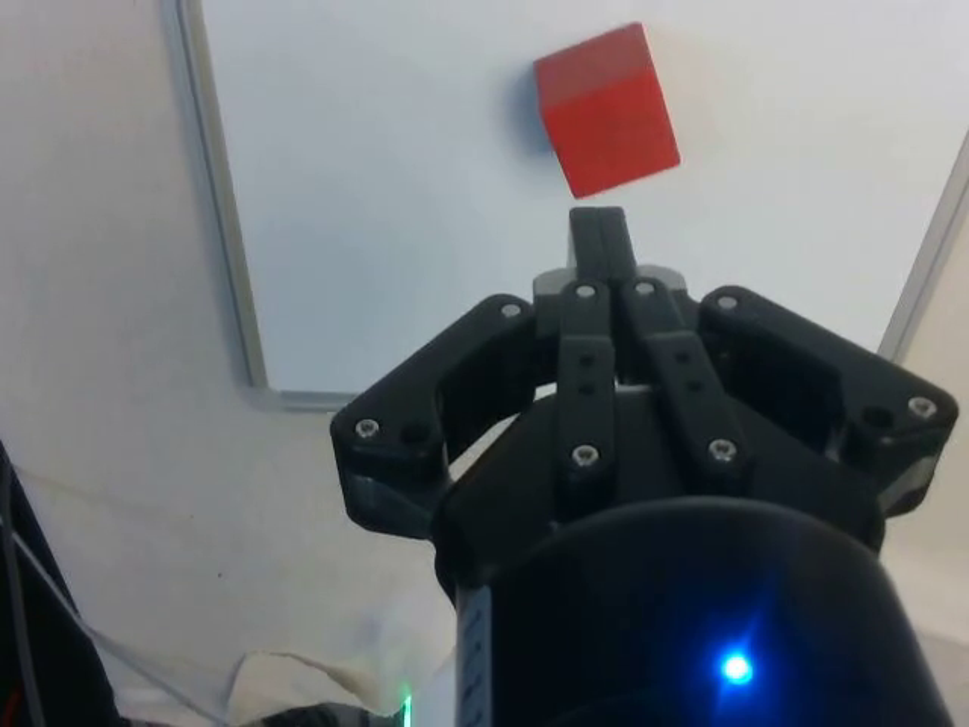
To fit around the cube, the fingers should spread 0.049 metres.
